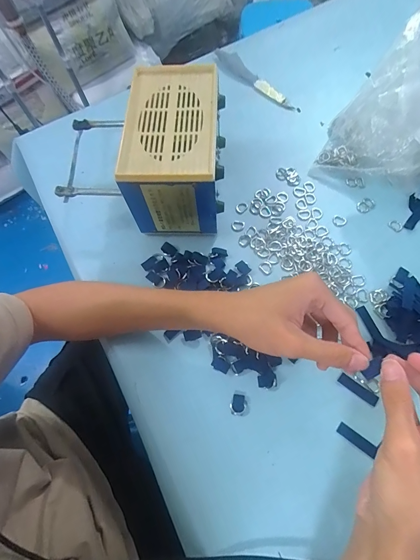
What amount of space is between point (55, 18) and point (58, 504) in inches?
49.69

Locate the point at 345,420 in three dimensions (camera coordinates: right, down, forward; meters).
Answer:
(0.151, 0.156, 0.332)

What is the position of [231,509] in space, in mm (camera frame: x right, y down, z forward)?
(22, 239, 310)

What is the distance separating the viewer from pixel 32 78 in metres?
1.053

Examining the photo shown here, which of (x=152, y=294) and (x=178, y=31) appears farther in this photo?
(x=178, y=31)

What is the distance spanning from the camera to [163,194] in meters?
0.342

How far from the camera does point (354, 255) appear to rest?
0.408m

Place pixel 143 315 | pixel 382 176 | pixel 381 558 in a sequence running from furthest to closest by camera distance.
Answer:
1. pixel 382 176
2. pixel 143 315
3. pixel 381 558

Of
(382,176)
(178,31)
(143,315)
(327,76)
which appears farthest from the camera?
(178,31)

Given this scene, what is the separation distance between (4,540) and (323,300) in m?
0.424

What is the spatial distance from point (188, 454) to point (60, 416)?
305 mm

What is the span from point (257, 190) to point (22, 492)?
1.716 feet

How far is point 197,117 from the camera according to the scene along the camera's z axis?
35.6 cm

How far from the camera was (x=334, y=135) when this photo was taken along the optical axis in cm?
45.1

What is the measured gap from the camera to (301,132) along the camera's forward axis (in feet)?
1.618

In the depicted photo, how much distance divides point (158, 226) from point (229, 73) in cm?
34.6

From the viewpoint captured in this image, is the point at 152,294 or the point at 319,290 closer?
the point at 319,290

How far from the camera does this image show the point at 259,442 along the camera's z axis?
33.1cm

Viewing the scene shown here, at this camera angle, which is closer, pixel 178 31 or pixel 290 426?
pixel 290 426

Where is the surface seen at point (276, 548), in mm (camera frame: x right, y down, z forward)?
(65, 265, 294)

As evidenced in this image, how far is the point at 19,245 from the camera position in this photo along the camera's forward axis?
141.5cm

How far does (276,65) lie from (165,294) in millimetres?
541

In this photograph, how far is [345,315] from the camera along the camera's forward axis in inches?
10.34
